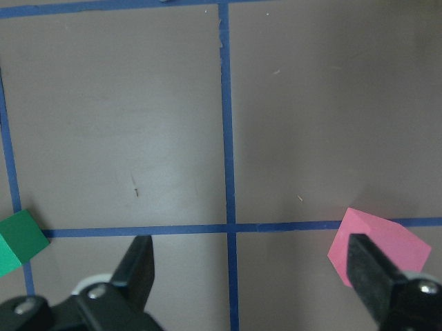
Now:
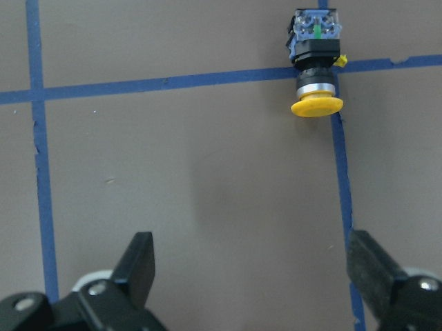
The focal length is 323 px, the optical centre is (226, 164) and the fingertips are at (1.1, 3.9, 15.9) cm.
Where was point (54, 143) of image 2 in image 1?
[235, 39]
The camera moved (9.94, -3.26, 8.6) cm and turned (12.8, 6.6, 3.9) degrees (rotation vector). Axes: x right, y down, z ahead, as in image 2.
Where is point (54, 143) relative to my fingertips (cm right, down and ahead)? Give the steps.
In image 1: (235, 39)
Lens distortion: small
With the camera's turn undone = (235, 39) rotated by (-12.8, -6.6, -3.9) degrees = (192, 117)
Parallax in x = 192 − 54 = 138 px
Pixels from centre = 192 − 226 = -34 px
Depth = (focal length × move right − pixels from centre × move ahead) / parallax = (323 × 9.94 − (-34) × 8.6) / 138 = (3210.62 − (-292.4)) / 138 = 3503.02 / 138 = 25.4 cm
Right of the camera = (x − centre x) × depth / focal length = (54 − 226) × 25.4 / 323 = -13.5 cm
Down from the camera = (y − centre y) × depth / focal length = (143 − 164) × 25.4 / 323 = -1.7 cm
Offset = (right, down, depth) − fingertips = (-13.5, -1.7, 25.4) − (1.1, 3.9, 15.9) = (-14.6, -5.6, 9.5) cm
Would the fingertips close on that exact spot? no
